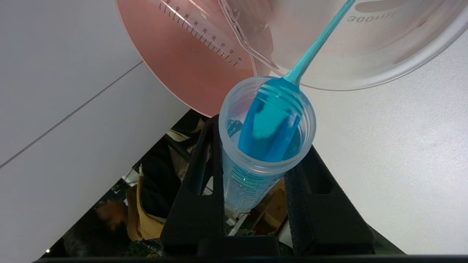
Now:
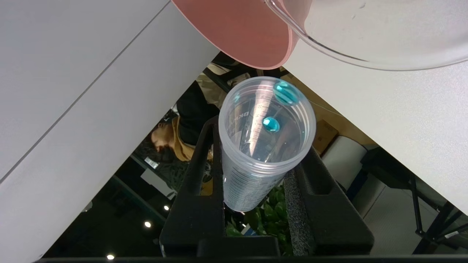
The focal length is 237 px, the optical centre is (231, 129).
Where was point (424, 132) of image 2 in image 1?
[376, 182]
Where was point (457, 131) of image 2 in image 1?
[402, 179]
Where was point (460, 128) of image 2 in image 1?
[404, 175]
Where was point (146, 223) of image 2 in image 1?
out of view
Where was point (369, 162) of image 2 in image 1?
hidden
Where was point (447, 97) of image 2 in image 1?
[388, 147]
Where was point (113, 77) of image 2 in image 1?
[64, 133]
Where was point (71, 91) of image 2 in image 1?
[10, 145]
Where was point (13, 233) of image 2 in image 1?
out of view
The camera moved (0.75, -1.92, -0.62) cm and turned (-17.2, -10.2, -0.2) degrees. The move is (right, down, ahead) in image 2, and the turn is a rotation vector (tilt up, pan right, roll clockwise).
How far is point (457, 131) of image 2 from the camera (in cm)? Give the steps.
In image 1: (402, 179)
Lens distortion: small
With the camera's turn undone = (402, 179) rotated by (17.2, 10.2, 0.2) degrees = (472, 110)
Parallax in y = 110 − 131 = -21 px
Pixels from centre = 110 − 129 = -19 px
Depth = (focal length × move down − pixels from centre × move ahead) / parallax = (237 × (-1.92) − (-19) × (-0.62)) / (-21) = (-455.04 − 11.78) / (-21) = -466.82 / (-21) = 22.2 cm
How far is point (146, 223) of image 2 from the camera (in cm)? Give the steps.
In image 1: out of view, so can't triangulate
Depth by eye ≈ 369.8 cm
